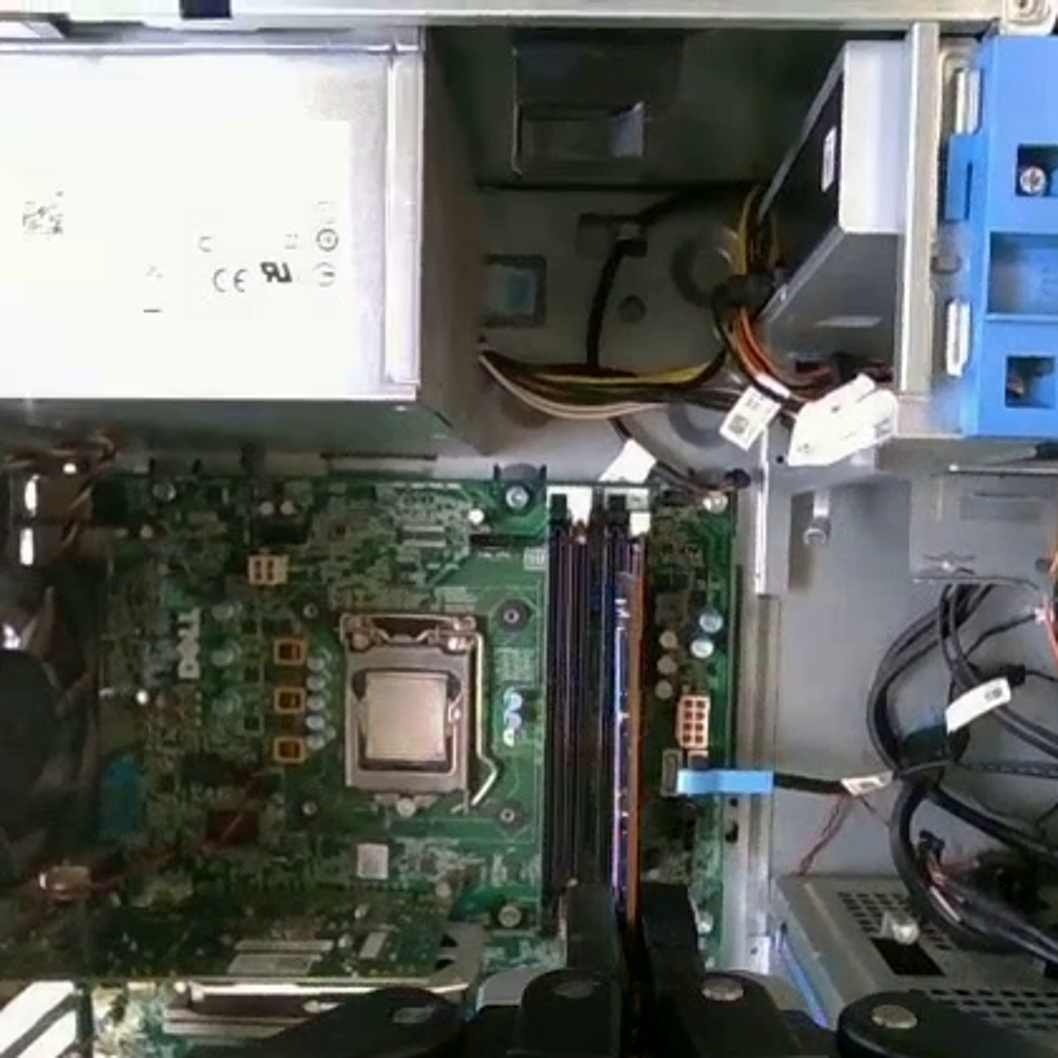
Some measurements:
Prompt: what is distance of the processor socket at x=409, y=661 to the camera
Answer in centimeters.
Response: 36.6 cm.

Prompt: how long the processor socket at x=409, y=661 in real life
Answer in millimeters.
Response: 65 mm.

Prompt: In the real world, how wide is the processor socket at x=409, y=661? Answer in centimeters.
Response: 4.6 cm.

